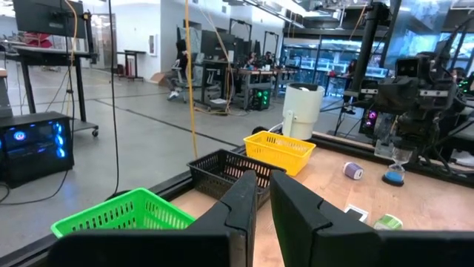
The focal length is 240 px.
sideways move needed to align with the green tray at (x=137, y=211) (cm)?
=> Approximately 15.1 cm to the left.
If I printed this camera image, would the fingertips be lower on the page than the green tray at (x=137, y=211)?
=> No.
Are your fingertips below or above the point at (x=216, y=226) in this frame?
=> The fingertips appear above the point at (x=216, y=226) in the frame.
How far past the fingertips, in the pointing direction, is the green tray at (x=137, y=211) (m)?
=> 0.177 m.
